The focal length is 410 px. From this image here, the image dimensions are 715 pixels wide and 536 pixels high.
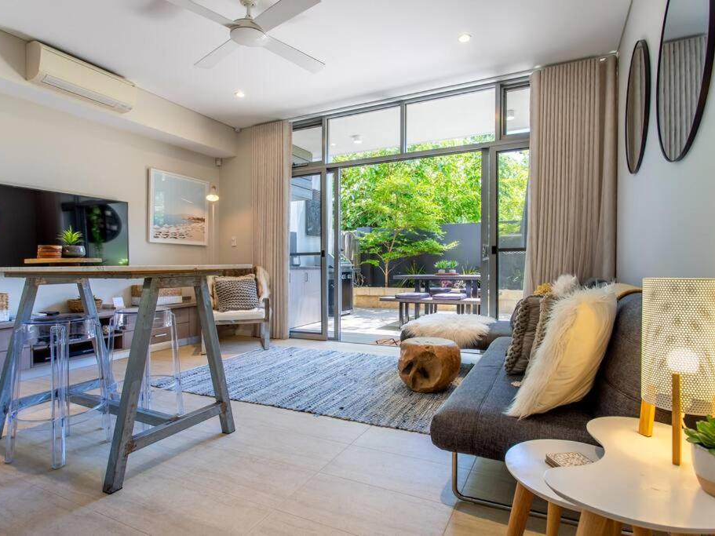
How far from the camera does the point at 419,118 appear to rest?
4.54m

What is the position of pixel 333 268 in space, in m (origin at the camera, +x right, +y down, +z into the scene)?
(-0.30, 0.01, 5.08)

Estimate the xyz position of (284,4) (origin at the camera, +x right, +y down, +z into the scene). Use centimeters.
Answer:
(-44, -161, 252)

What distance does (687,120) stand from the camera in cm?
151

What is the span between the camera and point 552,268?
362 cm

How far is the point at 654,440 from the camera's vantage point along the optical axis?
1.08 metres

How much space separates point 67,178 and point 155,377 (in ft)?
8.56

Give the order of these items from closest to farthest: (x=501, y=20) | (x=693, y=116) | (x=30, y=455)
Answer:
(x=693, y=116)
(x=30, y=455)
(x=501, y=20)

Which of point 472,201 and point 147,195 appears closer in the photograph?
point 147,195

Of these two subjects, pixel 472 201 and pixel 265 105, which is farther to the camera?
pixel 472 201

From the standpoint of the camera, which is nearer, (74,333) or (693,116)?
(693,116)

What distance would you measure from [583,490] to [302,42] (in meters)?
3.53

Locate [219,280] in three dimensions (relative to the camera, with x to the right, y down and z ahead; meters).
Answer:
(-1.59, 0.14, 4.77)

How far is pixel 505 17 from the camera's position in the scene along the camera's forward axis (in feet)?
9.77

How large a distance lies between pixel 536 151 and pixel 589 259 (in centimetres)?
108

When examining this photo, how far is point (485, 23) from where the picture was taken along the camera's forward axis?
306 centimetres

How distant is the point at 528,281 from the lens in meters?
3.72

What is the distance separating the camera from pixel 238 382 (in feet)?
10.7

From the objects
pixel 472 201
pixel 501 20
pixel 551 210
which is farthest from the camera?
pixel 472 201

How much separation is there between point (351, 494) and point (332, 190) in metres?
3.91

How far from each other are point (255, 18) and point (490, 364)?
261 cm

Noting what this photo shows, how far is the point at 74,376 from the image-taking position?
3.54 m

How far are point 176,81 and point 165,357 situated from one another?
272 cm
